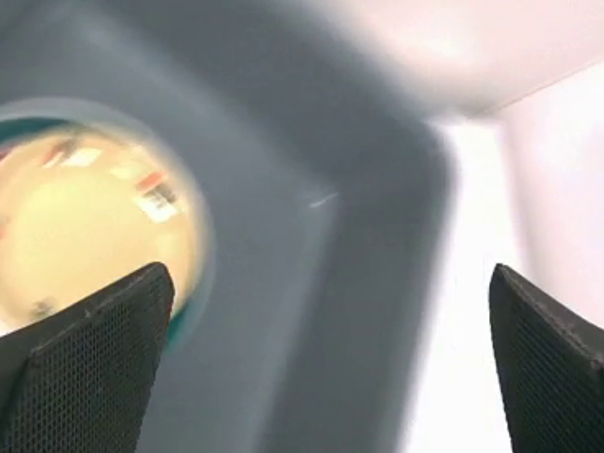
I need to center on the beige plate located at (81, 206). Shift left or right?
left
